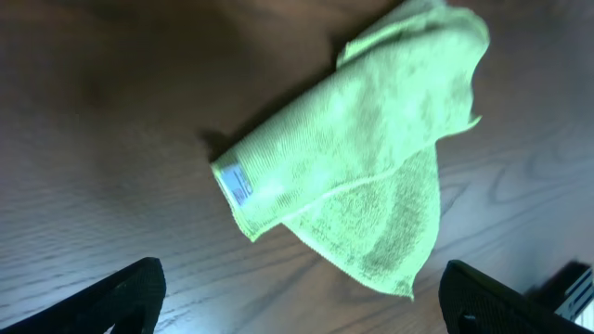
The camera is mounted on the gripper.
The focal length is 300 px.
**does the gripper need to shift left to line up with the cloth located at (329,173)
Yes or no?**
no

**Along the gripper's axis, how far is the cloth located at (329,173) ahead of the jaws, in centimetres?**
13.1 centimeters

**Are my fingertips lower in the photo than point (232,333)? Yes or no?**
no

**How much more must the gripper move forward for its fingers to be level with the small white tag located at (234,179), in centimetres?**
9.4 centimeters

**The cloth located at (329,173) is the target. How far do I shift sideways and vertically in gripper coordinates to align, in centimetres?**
right by 2.3 centimeters, down by 3.2 centimeters

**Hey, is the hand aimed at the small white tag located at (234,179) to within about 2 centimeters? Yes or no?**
no

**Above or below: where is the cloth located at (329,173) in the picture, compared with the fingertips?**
above

